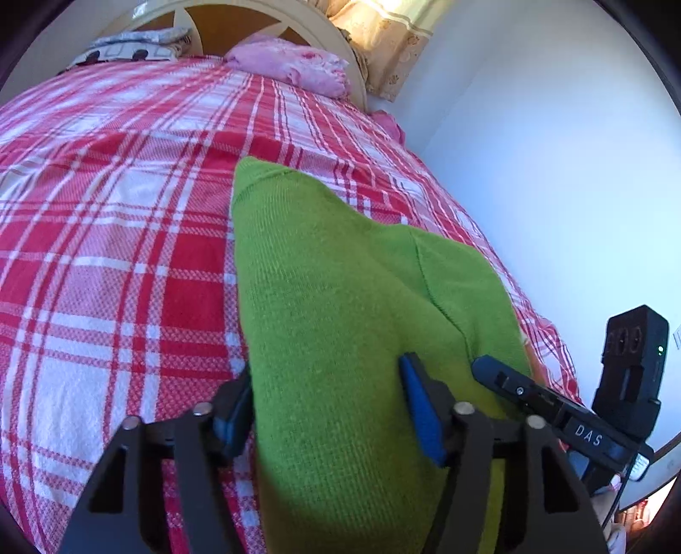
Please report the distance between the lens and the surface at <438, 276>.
0.198 m.
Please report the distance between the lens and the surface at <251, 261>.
0.129 m.
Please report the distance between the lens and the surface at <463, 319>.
0.171 m.
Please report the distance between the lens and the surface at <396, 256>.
0.203 m.
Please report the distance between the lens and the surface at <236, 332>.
0.124 m.
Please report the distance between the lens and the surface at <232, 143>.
0.231 m.
